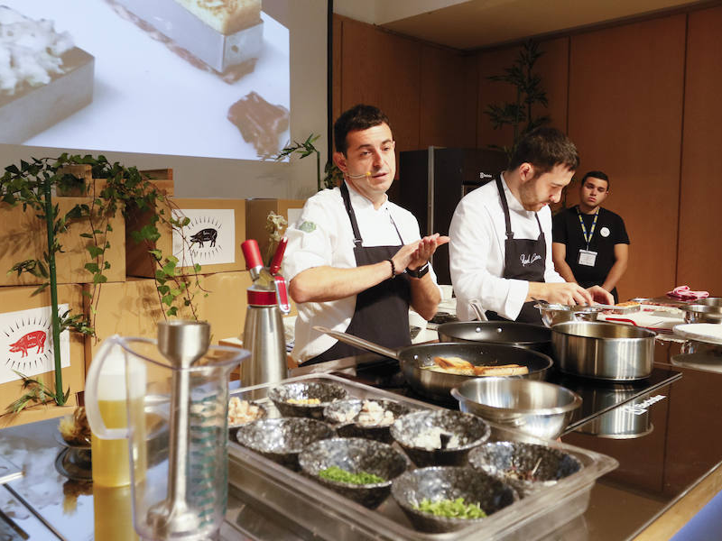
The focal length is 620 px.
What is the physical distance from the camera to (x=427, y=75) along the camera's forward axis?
6.03m

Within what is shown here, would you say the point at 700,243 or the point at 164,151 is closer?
the point at 164,151

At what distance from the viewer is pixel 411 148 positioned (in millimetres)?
5875

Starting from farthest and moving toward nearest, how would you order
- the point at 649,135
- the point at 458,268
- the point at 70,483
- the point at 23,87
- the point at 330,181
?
the point at 649,135, the point at 330,181, the point at 23,87, the point at 458,268, the point at 70,483

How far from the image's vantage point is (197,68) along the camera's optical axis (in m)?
3.79

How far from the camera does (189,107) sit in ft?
12.4

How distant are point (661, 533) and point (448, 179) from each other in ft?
14.4

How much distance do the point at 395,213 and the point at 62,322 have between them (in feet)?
4.50

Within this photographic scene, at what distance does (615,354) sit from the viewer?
1319 mm

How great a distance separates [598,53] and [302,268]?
15.7 ft

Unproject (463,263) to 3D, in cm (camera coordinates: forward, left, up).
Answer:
(241, -40, 3)

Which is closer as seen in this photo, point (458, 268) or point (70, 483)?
point (70, 483)

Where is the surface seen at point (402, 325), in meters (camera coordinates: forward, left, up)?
(2.02, -0.14, -0.18)

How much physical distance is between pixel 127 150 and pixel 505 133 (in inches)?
155

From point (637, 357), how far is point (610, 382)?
8 centimetres

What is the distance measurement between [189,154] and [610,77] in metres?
3.79

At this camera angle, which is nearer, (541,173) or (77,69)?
(541,173)

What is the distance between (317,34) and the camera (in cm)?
472

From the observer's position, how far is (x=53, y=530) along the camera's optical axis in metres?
0.71

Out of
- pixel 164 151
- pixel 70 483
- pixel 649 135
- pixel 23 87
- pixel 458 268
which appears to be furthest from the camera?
pixel 649 135

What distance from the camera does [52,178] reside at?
2.33 meters

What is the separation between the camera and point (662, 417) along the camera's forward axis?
1.15m

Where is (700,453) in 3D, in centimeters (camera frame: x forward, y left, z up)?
(98, -53, -29)
